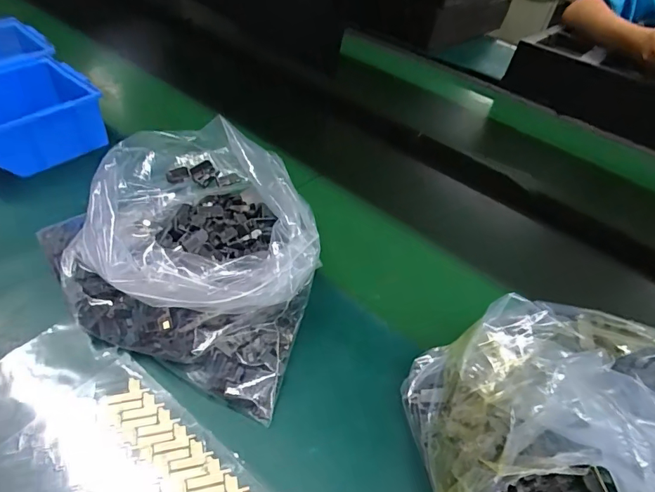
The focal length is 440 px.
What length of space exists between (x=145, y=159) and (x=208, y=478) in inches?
10.14

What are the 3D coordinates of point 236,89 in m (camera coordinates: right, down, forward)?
(-0.170, -0.292, 0.817)

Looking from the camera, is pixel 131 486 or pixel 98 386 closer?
pixel 131 486

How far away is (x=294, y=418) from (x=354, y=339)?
8.4 cm

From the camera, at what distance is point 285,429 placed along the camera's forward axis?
1.014ft

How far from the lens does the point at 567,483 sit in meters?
0.26

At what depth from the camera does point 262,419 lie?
1.012 feet

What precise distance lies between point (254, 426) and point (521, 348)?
18.6 cm

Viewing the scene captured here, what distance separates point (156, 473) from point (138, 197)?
0.21 metres

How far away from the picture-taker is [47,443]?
0.943 feet

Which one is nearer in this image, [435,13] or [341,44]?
[341,44]

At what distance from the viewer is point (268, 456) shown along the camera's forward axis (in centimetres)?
29.2

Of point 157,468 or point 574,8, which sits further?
point 574,8

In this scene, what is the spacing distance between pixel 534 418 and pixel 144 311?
0.27 metres

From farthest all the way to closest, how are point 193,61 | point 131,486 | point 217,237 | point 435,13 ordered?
point 435,13
point 193,61
point 217,237
point 131,486

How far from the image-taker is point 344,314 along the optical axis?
0.38m

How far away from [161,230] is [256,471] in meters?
0.20

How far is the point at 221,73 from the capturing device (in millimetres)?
787

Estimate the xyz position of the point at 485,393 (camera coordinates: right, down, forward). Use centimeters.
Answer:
(9.4, 8.8, 26.1)

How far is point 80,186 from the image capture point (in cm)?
43.8

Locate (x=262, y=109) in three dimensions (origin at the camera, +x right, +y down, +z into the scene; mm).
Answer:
(-128, -268, 858)

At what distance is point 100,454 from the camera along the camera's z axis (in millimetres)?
282

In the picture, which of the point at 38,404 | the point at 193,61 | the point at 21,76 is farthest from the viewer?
the point at 193,61
